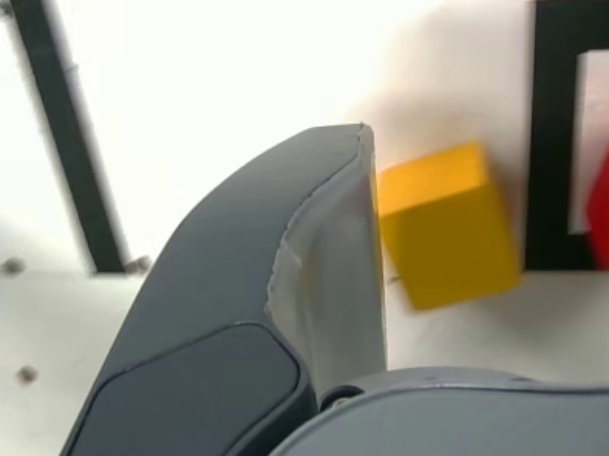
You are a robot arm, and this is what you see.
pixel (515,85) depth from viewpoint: 8.0 in
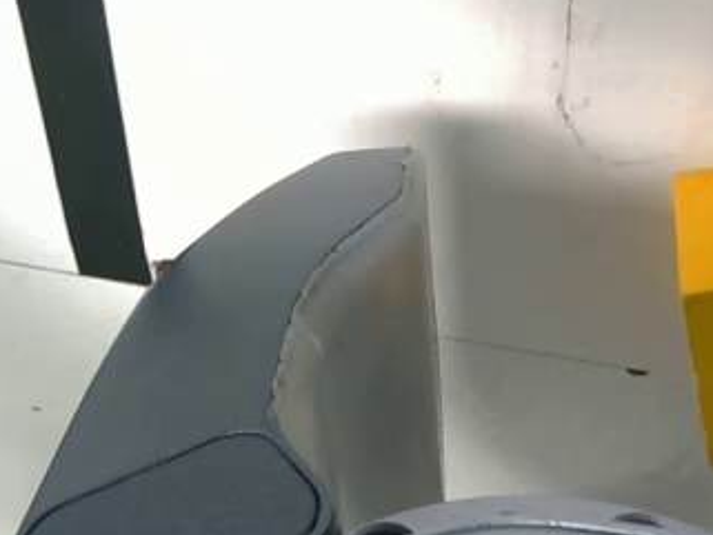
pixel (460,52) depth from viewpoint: 6.3 in
